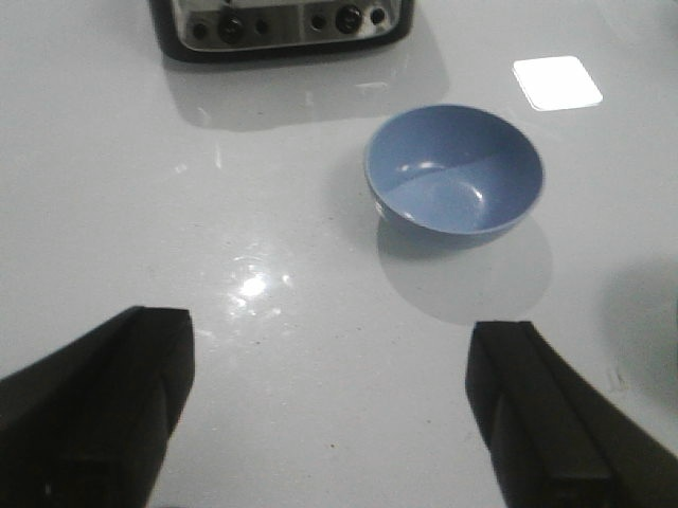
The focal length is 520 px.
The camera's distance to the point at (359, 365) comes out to 14 inches.
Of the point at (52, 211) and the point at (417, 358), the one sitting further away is the point at (52, 211).
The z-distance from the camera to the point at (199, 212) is 17 inches.
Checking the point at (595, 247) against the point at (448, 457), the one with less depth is the point at (448, 457).
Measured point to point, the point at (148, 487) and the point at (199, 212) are 14 inches apart.
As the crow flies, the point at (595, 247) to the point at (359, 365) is 8 inches.
